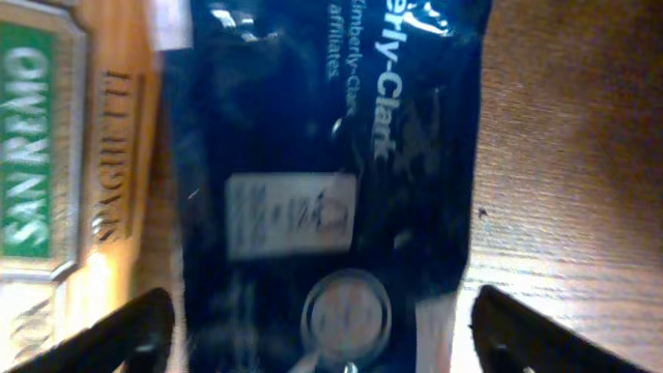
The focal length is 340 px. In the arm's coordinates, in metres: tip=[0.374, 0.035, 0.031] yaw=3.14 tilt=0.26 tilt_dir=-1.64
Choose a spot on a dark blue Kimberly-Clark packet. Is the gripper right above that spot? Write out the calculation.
Dark blue Kimberly-Clark packet: pixel (321, 96)
Going straight down, the gripper lands at: (329, 305)
Offset right in the image ~ -0.002 m
Offset up in the image ~ 0.056 m
Image right, in the arm's axes = (cos(yaw), sin(yaw)) = (cos(3.14), sin(3.14)) = (-1.000, 0.002)
Image up, in the arm's axes = (-sin(yaw), cos(yaw)) = (-0.002, -1.000)
Move = offset right * image right + offset up * image up = -0.002 * (-1.000, 0.002) + 0.056 * (-0.002, -1.000) = (0.002, -0.056) m
Target = tip + move = (0.374, 0.035) + (0.002, -0.056) = (0.376, -0.021) m
Distance to move = sqrt(0.002**2 + (-0.056)**2) = 0.056 m
Lined up (within 0.02 m)? 0.056 >= 0.02, so no
